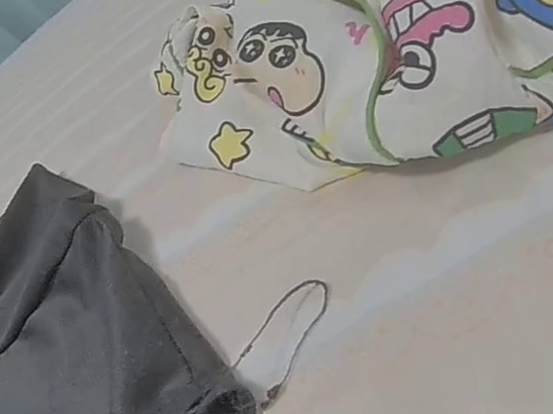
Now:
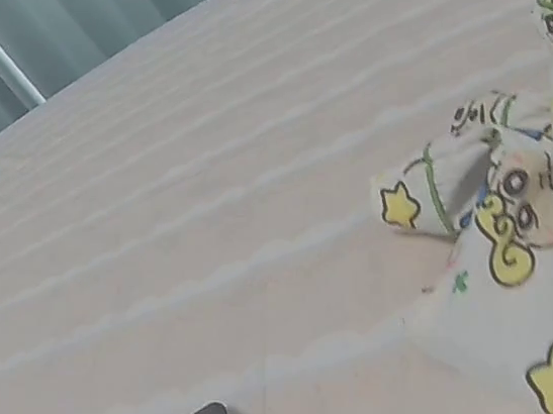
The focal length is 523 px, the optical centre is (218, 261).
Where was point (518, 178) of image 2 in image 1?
[207, 33]
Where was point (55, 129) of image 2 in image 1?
out of view
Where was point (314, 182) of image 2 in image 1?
[139, 89]
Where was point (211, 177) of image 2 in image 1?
[79, 108]
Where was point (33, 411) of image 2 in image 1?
out of view
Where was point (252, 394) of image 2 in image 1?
hidden
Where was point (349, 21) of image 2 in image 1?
out of view
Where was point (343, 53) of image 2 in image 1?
out of view
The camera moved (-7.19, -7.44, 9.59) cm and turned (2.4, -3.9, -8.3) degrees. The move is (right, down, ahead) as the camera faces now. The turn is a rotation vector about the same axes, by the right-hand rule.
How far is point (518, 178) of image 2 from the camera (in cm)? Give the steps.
In image 1: (207, 33)
Lens distortion: too large to triangulate
Estimated depth ≈ 15.9 cm
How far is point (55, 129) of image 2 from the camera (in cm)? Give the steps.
In image 1: out of view, so can't triangulate
Estimated depth ≈ 87.0 cm
